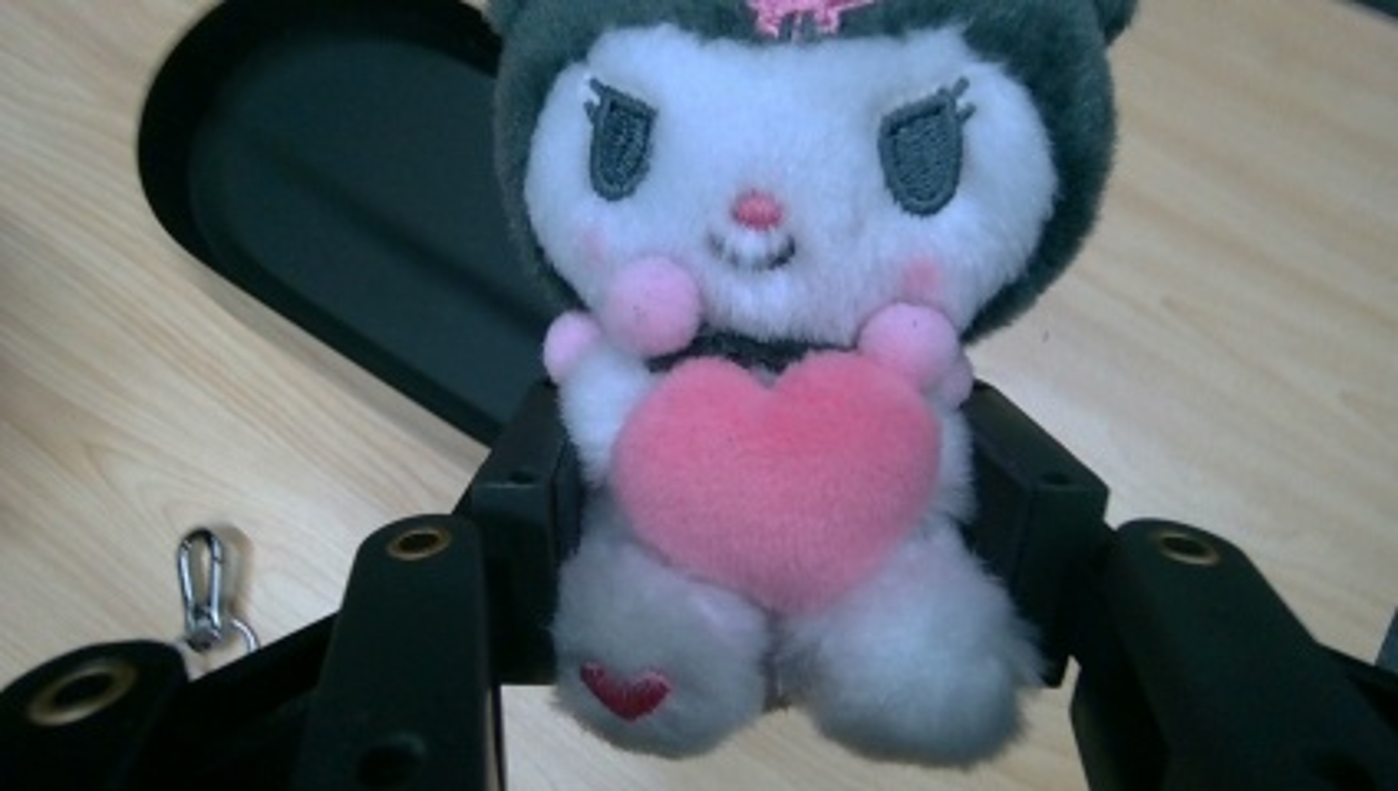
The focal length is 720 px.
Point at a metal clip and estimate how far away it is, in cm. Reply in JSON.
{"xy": [202, 568], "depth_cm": 28.5}
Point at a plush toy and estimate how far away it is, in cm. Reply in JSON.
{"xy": [802, 173], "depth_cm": 6.6}
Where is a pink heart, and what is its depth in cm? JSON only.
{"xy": [773, 479], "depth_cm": 6.3}
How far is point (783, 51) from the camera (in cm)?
6.5
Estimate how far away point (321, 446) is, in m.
0.295
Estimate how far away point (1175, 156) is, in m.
0.312
